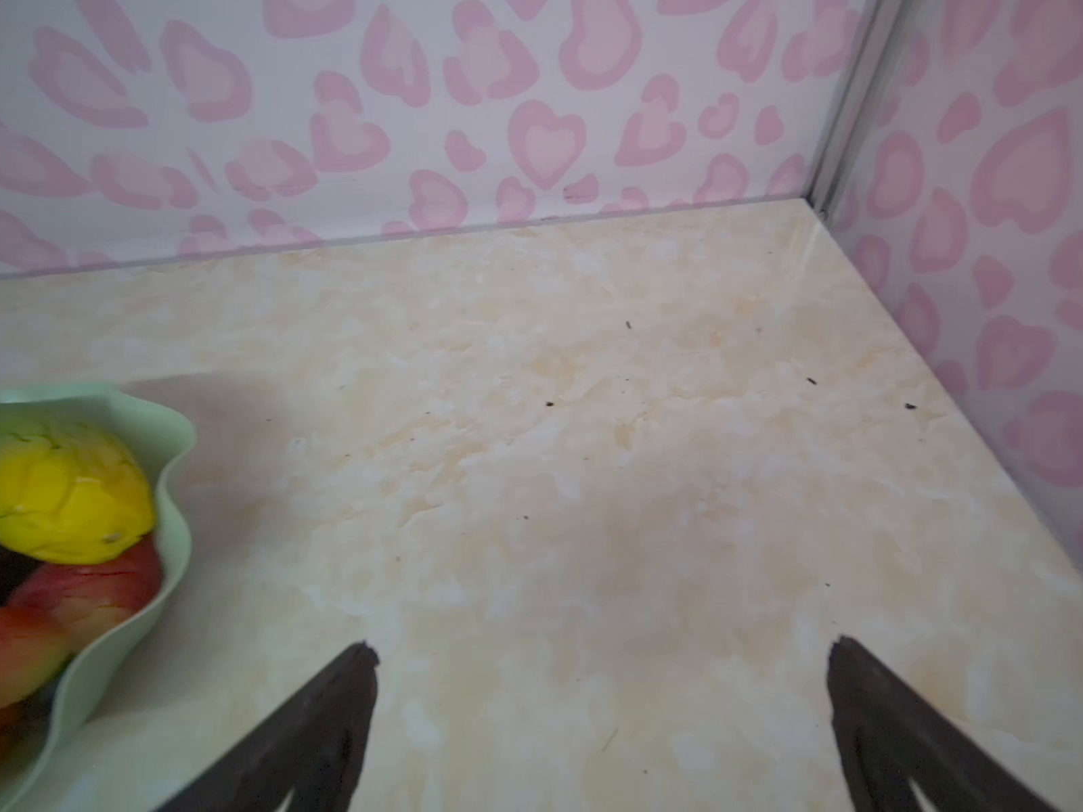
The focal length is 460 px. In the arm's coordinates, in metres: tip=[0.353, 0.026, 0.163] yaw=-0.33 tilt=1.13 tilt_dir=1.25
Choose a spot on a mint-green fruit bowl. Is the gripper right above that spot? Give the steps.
Mint-green fruit bowl: pixel (157, 432)
Where the gripper would land: (601, 732)
Gap right in the image: about -0.238 m
Gap up in the image: about 0.124 m
Image right, in the arm's axes = (cos(yaw), sin(yaw)) = (cos(-0.33), sin(-0.33)) = (0.946, -0.324)
Image up, in the arm's axes = (-sin(yaw), cos(yaw)) = (0.324, 0.946)
Move = gap right * image right + gap up * image up = -0.238 * (0.946, -0.324) + 0.124 * (0.324, 0.946) = (-0.185, 0.194) m
New position = tip + move = (0.353, 0.026) + (-0.185, 0.194) = (0.168, 0.220) m
Length of the move = sqrt((-0.185)^2 + 0.194^2) = 0.268 m
Lined up (within 0.02 m)? 0.268 >= 0.02, so no
